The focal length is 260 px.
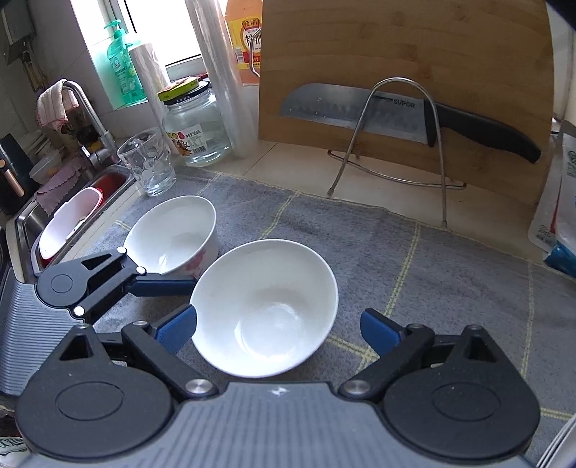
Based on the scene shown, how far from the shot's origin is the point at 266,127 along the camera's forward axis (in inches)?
13.08

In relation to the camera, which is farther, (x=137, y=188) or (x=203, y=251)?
(x=137, y=188)

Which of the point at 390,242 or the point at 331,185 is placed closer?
the point at 390,242

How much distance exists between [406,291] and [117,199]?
1.665ft

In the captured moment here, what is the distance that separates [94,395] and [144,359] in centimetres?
2.5

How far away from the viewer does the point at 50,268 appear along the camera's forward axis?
0.474 feet

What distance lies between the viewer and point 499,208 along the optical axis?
0.25 meters

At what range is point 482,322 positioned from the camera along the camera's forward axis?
17.8cm

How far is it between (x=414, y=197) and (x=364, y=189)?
6.4 centimetres

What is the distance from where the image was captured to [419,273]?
0.745 ft

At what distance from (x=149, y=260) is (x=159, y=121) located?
0.33m

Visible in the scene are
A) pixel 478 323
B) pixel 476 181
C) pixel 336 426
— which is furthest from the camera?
pixel 476 181

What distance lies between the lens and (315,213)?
303 mm

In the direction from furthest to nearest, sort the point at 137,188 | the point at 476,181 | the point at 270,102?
the point at 137,188 → the point at 270,102 → the point at 476,181

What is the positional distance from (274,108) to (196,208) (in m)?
0.16

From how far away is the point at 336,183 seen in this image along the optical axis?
0.32m

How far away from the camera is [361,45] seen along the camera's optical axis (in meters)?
0.22

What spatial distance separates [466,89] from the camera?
0.18m

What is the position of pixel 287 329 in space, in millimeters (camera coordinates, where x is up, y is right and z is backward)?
(-71, 8, -217)

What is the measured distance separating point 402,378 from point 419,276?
0.653 ft

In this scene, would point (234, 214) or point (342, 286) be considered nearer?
point (342, 286)

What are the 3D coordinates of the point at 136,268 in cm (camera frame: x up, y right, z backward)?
(-1.8, -10.8, -18.5)

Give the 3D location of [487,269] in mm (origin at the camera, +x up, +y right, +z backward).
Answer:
(-25, 212, -208)
